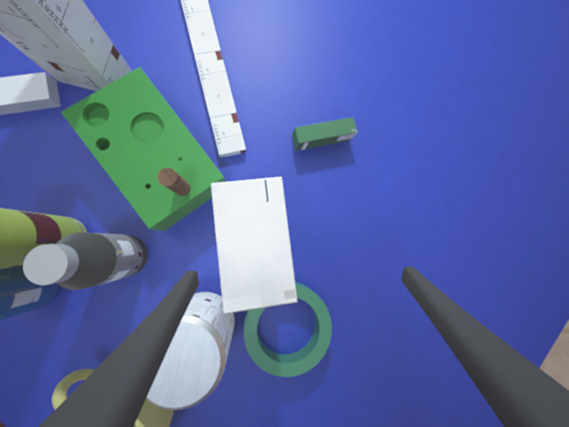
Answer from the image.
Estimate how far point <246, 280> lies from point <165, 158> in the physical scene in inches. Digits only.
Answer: 7
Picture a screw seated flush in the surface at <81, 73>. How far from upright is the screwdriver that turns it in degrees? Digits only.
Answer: 90
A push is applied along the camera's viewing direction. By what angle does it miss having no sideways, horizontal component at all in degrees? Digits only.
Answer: 9
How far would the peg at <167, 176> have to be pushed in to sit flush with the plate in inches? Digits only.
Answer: 2
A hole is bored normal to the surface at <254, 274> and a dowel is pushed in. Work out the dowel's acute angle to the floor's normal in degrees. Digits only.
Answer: 0
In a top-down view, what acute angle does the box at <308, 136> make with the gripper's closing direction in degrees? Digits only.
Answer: 12
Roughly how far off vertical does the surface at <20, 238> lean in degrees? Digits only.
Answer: 0
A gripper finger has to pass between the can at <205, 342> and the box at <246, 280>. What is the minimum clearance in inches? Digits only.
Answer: 1
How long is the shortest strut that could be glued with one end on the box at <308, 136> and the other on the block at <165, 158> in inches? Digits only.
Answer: 4
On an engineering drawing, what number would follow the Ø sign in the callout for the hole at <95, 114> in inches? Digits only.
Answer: 1
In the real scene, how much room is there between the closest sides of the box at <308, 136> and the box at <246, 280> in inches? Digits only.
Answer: 3
